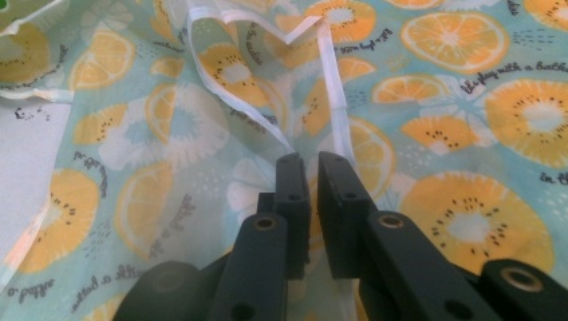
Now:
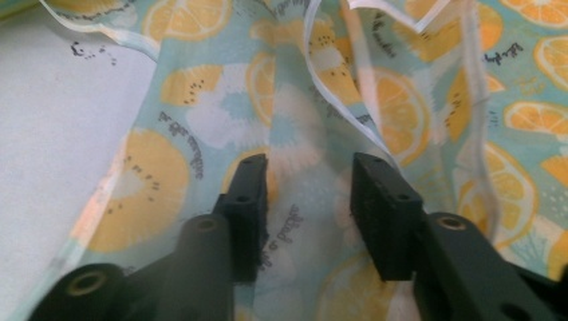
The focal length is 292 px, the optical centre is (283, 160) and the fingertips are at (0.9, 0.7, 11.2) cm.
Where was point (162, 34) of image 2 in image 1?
[75, 87]
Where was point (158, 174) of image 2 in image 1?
[74, 202]
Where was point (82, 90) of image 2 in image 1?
[21, 146]
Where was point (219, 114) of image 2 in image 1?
[123, 143]
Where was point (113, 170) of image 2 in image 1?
[43, 207]
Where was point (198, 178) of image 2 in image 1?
[103, 197]
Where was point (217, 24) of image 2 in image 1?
[123, 69]
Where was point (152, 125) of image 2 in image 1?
[68, 164]
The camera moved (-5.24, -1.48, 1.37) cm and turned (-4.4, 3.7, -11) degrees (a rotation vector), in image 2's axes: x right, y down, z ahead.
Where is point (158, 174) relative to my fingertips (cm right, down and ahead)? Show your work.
Same point in image 1: (74, 202)
Lens distortion: small
Corrected for the turn = (74, 202) rotated by (4.4, -3.7, 11) degrees = (43, 137)
Shift in x = 43 − 158 = -115 px
Pixels from centre = 43 − 283 = -240 px
Depth = (focal length × move right − pixels from centre × move ahead) ÷ shift = (292 × (-5.24) − (-240) × 1.37) ÷ (-115) = (-1530.08 − (-328.8)) ÷ (-115) = -1201.28 ÷ (-115) = 10.4 cm
Right of the camera = (x − centre x) × depth ÷ focal length = (158 − 283) × 10.4 ÷ 292 = -4.5 cm
Down from the camera = (y − centre y) × depth ÷ focal length = (174 − 160) × 10.4 ÷ 292 = 0.5 cm
From the fingertips = (right, down, depth) − fingertips = (-4.5, 0.5, 10.4) − (0.9, 0.7, 11.2) = (-5.4, -0.2, -0.8) cm
Is that point where the fingertips would close? no
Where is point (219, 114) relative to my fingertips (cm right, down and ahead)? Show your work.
Same point in image 1: (123, 143)
Lens distortion: small
Corrected for the turn = (123, 143) rotated by (4.4, -3.7, 11) degrees = (104, 86)
Shift in x = 104 − 219 = -115 px
Pixels from centre = 104 − 283 = -179 px
Depth = (focal length × move right − pixels from centre × move ahead) ÷ shift = (292 × (-5.24) − (-179) × 1.37) ÷ (-115) = (-1530.08 − (-245.23)) ÷ (-115) = -1284.85 ÷ (-115) = 11.2 cm
Right of the camera = (x − centre x) × depth ÷ focal length = (219 − 283) × 11.2 ÷ 292 = -2.5 cm
Down from the camera = (y − centre y) × depth ÷ focal length = (114 − 160) × 11.2 ÷ 292 = -1.8 cm
From the fingertips = (right, down, depth) − fingertips = (-2.5, -1.8, 11.2) − (0.9, 0.7, 11.2) = (-3.4, -2.5, 0.0) cm
Is that point where the fingertips would close? no
